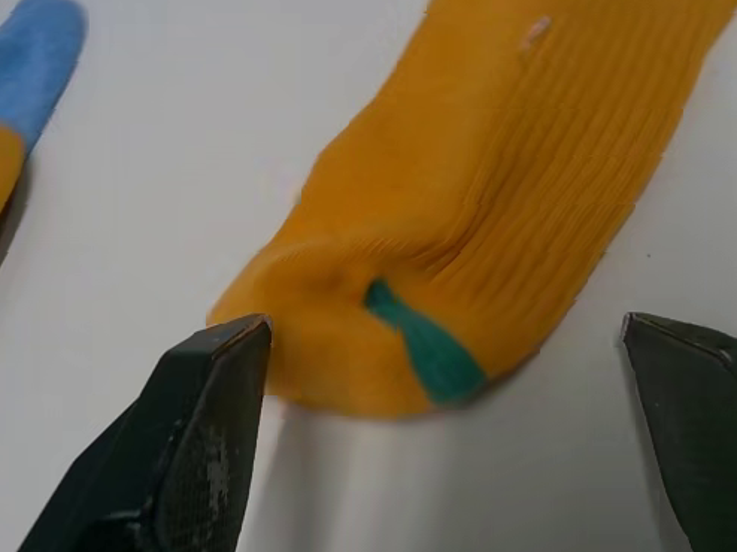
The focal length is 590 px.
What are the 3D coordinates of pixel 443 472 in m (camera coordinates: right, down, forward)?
(0.014, 0.035, 0.105)

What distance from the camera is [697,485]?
7.7 centimetres

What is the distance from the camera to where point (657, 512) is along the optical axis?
0.088m

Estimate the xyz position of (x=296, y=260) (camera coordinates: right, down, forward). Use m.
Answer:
(-0.014, -0.003, 0.113)

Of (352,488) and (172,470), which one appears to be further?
(352,488)

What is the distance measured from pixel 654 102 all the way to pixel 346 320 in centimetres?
7.5

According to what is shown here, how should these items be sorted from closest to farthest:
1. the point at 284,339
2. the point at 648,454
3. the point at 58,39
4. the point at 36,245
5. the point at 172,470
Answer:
1. the point at 172,470
2. the point at 648,454
3. the point at 284,339
4. the point at 36,245
5. the point at 58,39

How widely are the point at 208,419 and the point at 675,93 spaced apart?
4.20 inches

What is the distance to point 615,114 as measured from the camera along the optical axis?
115 millimetres

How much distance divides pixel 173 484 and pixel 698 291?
90mm

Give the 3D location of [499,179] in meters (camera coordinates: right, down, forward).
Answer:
(0.025, -0.018, 0.111)

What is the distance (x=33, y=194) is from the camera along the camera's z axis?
21.7 cm

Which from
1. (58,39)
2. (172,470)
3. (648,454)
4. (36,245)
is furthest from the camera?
(58,39)

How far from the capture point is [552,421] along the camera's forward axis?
0.101 metres

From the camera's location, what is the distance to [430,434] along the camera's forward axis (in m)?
0.109

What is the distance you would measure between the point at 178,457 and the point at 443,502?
5.6cm

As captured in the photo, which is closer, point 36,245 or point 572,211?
point 572,211

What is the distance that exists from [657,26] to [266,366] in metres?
0.106

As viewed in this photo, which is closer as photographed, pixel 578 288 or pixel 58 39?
pixel 578 288

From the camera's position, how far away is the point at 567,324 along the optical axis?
106mm

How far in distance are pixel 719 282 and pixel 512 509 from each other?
54 mm

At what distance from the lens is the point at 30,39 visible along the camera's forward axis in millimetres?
262

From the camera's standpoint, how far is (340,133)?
0.147m
